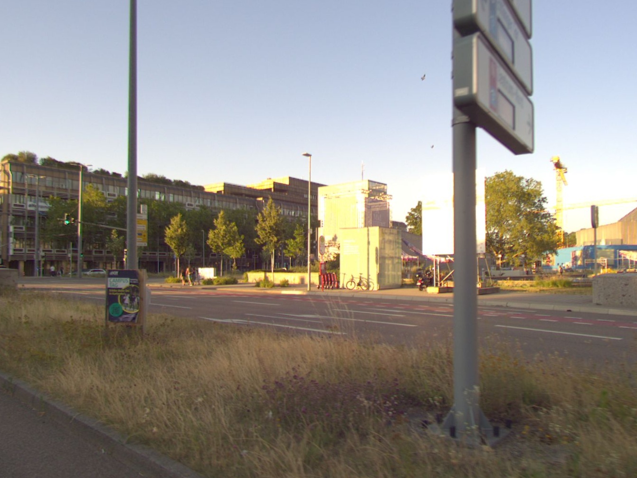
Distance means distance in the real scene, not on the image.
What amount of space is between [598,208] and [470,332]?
605 inches

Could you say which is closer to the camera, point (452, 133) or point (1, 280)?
point (452, 133)

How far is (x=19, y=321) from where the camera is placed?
9.84 m

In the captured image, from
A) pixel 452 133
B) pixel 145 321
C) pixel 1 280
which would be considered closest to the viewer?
pixel 452 133

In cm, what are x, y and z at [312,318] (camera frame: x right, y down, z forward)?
(-17, 224, 1376)

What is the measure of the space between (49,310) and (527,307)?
17365mm

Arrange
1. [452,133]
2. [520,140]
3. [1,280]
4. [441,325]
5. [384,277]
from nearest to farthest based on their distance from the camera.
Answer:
[452,133] < [520,140] < [441,325] < [1,280] < [384,277]

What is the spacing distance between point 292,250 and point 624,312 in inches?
2306

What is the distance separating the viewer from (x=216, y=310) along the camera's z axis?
52.5 feet

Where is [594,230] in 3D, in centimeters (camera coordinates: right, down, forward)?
(1274, -37, 2164)

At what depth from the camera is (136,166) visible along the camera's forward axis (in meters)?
8.07

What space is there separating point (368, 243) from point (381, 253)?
1.09 metres

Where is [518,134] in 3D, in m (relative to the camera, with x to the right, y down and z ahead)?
(1.73, -0.87, 4.09)

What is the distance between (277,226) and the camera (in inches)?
1470

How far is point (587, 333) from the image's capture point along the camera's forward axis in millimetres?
10943

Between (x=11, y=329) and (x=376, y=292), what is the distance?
23276 millimetres

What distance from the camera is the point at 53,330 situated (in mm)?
8685

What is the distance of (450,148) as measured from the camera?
3840mm

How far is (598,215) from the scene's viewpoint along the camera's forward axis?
2188cm

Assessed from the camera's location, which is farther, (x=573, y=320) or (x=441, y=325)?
(x=573, y=320)

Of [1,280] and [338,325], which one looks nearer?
[338,325]

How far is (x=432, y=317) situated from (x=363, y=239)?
57.8 feet

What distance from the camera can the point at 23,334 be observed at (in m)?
8.56
